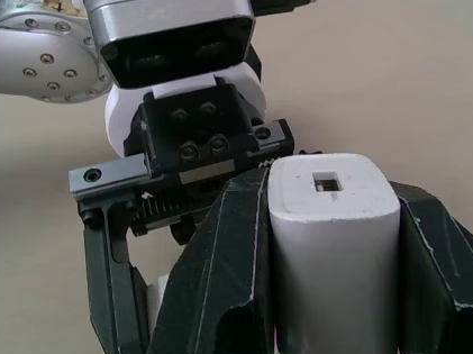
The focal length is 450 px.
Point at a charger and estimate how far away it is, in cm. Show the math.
Pixel: (331, 224)
Edges: (283, 275), (394, 273)
Span in the image = √((394 − 283)² + (275 − 273)²) = 111 px
Actual span ≈ 1.8 cm
Depth = focal length × actual span / span in the image = 450 × 1.8 / 111 = 7.3 cm
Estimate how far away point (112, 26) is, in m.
0.106
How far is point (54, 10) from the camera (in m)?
0.197
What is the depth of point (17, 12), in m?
0.194
